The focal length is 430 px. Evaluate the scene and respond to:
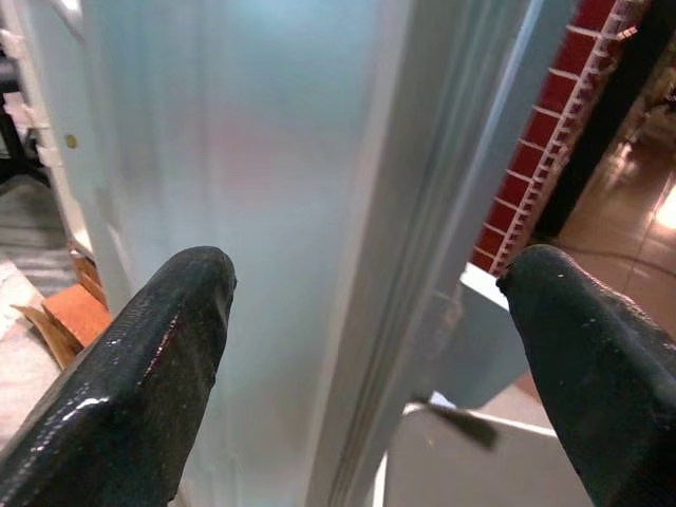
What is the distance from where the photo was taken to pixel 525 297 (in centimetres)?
9.3

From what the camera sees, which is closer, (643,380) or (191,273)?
(643,380)

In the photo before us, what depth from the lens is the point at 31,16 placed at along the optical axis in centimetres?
34.9

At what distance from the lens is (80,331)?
0.962m

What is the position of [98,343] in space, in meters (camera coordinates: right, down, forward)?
(-0.035, 0.015, 0.063)

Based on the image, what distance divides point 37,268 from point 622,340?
1.428 meters

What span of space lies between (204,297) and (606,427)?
0.233 feet

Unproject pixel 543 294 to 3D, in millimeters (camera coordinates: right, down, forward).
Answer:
(43, 10, 86)

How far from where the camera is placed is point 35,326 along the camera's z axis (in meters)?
1.038

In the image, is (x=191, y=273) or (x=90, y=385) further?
(x=191, y=273)

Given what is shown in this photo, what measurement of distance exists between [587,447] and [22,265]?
1.452 m

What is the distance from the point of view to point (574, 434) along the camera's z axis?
2.94 inches

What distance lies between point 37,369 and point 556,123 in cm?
113.6

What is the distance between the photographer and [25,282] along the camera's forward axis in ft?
3.756

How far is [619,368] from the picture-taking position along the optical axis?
63 mm

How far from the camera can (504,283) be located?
0.347 feet

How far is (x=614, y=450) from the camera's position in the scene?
6.4 cm

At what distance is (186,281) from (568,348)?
71 millimetres

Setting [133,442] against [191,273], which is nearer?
[133,442]

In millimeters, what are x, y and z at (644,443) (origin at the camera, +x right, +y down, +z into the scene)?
(43, 28, 59)
